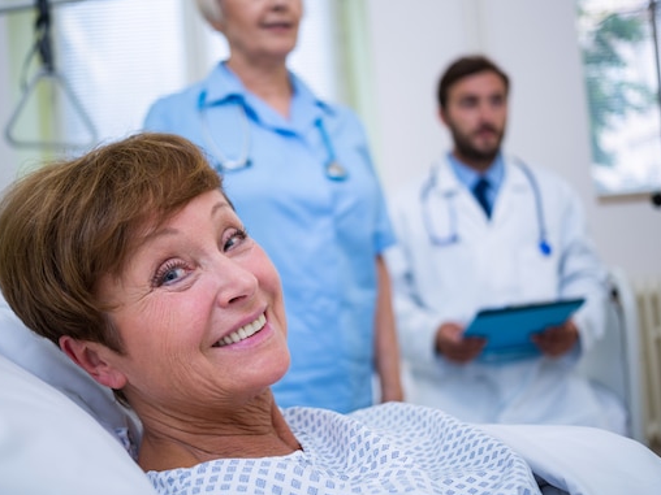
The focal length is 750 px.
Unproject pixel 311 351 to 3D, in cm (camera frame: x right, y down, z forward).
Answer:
(-4, 20, 148)

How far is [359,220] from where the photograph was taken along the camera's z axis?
1579 mm

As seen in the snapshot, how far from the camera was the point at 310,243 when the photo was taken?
4.91 feet

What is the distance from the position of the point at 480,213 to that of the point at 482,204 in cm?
5

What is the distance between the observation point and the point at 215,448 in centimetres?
90

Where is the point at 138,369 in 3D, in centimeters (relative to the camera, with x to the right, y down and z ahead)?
(-22, 14, 86)

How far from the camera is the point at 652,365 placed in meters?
3.00

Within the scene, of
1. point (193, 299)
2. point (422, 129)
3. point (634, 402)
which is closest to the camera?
point (193, 299)

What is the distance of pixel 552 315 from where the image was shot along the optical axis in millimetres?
1691

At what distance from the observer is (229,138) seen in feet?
4.90

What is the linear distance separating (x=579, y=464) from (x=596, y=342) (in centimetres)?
135

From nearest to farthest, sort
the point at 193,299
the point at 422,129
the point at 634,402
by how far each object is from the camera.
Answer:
1. the point at 193,299
2. the point at 634,402
3. the point at 422,129

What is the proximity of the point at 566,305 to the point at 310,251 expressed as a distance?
572mm

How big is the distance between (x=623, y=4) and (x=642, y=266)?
1297 mm

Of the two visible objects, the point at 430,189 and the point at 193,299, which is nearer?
the point at 193,299

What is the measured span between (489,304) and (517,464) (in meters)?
1.23

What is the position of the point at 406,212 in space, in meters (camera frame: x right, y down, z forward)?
(0.22, -0.10, 2.18)

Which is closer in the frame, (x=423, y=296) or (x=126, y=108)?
(x=423, y=296)

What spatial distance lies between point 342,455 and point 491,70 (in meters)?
1.57

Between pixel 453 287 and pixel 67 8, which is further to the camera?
pixel 67 8

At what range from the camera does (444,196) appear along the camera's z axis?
2182 millimetres

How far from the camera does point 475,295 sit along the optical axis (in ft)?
6.81

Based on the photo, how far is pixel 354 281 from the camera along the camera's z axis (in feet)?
5.22
